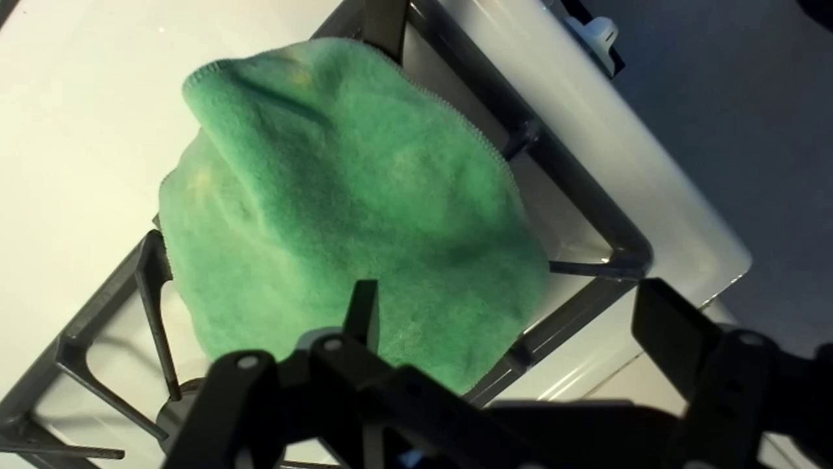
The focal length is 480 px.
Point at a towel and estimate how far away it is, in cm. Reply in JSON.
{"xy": [340, 184], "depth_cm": 19.8}
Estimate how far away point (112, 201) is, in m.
0.327
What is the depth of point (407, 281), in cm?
20.5
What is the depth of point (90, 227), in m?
0.333
